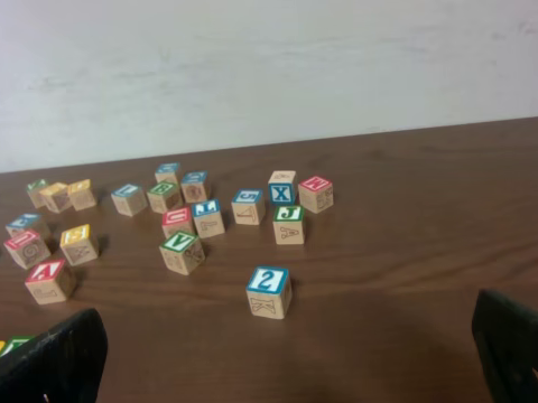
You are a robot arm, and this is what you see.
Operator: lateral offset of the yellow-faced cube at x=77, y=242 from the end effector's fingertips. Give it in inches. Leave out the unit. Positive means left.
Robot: 8.6
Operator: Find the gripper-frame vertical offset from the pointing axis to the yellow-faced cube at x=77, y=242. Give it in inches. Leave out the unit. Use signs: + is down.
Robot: 5.3
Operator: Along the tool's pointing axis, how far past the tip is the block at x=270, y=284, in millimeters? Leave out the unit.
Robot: 170
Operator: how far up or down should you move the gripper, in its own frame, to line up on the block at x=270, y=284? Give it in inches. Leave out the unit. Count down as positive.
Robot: 4.6
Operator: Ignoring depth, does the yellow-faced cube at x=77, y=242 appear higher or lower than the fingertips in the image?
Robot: higher
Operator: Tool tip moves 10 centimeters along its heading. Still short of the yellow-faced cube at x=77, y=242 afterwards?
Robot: yes
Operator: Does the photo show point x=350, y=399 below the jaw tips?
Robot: yes
